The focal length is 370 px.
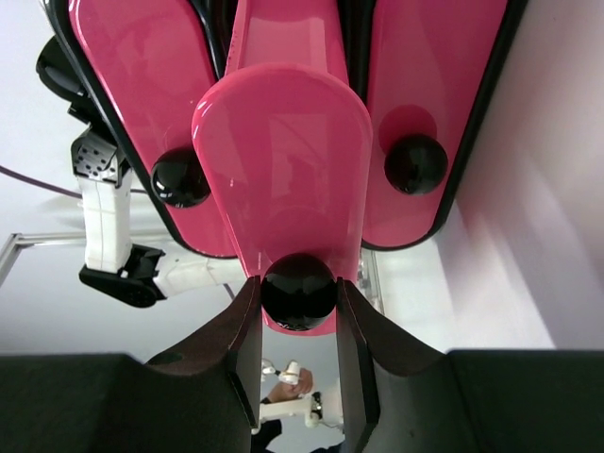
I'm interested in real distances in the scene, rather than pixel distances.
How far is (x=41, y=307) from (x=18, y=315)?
0.13m

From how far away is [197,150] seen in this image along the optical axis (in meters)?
0.11

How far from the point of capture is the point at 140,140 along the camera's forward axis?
17.8cm

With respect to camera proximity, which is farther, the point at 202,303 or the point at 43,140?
the point at 202,303

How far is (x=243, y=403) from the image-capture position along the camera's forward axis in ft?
0.24

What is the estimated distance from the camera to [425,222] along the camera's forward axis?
8.71 inches

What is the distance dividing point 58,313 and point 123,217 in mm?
1093

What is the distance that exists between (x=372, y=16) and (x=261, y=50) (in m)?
0.05

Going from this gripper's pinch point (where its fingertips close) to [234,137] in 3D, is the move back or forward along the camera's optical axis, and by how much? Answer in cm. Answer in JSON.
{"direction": "back", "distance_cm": 4.3}

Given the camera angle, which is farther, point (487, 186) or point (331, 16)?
point (487, 186)

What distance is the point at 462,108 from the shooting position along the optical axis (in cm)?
16.2

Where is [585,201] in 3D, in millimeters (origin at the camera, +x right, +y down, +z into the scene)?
(86, -9, 114)

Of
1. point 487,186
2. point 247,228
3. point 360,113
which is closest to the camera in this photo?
point 360,113

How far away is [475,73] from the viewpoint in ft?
0.49

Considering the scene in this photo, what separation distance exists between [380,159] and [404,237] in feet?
0.22

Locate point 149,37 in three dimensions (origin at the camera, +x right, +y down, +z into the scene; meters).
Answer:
(-0.062, -0.075, 0.142)

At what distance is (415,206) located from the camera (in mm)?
210

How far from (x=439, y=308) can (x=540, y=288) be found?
0.13 metres

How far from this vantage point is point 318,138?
4.30 inches

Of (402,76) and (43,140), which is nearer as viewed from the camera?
(402,76)

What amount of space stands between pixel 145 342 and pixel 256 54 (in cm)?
167.0

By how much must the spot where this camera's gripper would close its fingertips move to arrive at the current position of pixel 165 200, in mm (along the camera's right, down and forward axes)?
(-68, -37, 34)

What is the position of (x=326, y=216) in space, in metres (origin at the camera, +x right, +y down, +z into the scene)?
(0.006, -0.005, 0.133)

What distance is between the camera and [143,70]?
0.499 ft

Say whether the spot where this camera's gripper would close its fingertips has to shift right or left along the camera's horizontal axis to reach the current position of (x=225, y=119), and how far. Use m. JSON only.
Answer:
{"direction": "left", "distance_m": 0.020}

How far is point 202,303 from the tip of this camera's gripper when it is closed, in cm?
125.6

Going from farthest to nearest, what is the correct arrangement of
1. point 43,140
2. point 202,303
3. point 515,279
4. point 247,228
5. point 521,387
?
point 202,303 → point 43,140 → point 515,279 → point 247,228 → point 521,387
